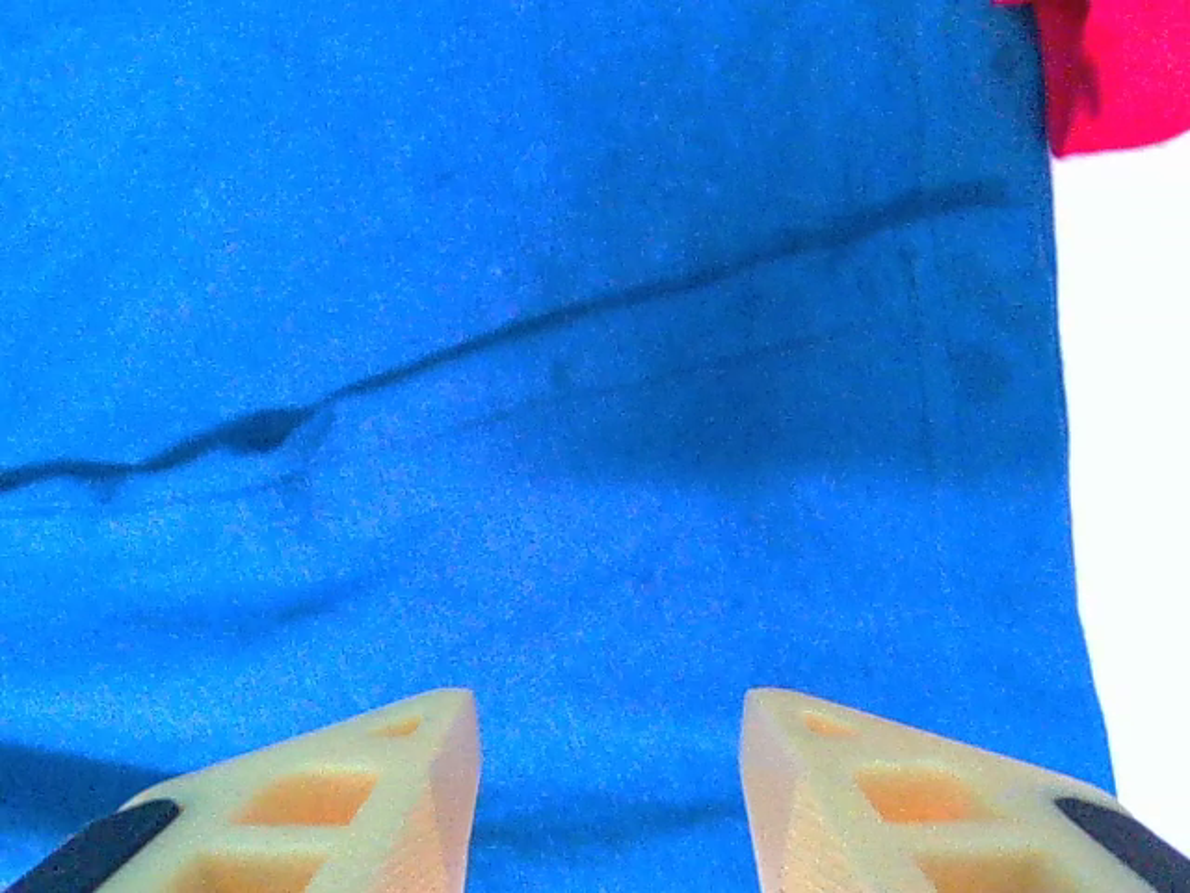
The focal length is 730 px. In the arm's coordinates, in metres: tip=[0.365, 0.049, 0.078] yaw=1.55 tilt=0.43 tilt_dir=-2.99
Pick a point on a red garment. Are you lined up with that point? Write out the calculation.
Red garment: pixel (1112, 54)
Spot straight below the gripper: (630, 602)
Error right in the picture: about 0.088 m
Error up in the picture: about 0.103 m
Picture right, in the arm's axes = (cos(yaw), sin(yaw)) = (cos(1.55), sin(1.55)) = (0.021, 1.000)
Picture up, in the arm's axes = (-sin(yaw), cos(yaw)) = (-1.000, 0.021)
Move = error right * picture right + error up * picture up = 0.088 * (0.021, 1.000) + 0.103 * (-1.000, 0.021) = (-0.101, 0.090) m
Goal = tip + move = (0.365, 0.049) + (-0.101, 0.090) = (0.264, 0.139) m
Distance to move = sqrt((-0.101)^2 + 0.090^2) = 0.135 m
Lined up (within 0.02 m)? 0.135 >= 0.02, so no
